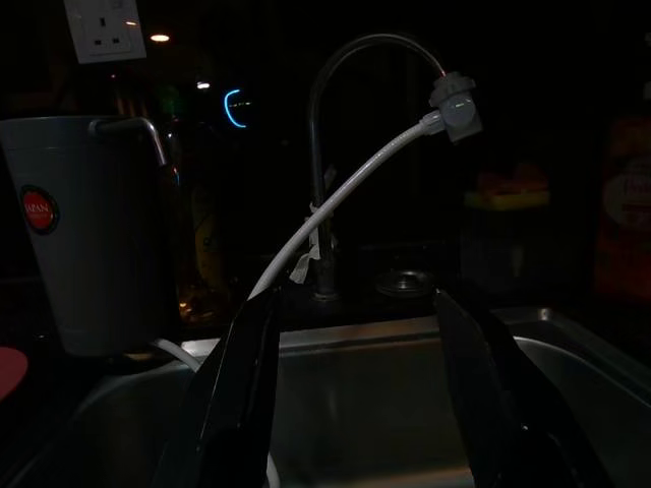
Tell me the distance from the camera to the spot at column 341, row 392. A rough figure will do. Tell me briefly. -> About 45 cm.
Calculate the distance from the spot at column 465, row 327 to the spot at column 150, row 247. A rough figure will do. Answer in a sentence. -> They're about 40 cm apart.
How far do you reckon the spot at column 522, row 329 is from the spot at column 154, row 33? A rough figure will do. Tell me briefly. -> Approximately 53 cm.
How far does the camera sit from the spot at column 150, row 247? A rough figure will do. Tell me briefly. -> Somewhere near 43 cm.
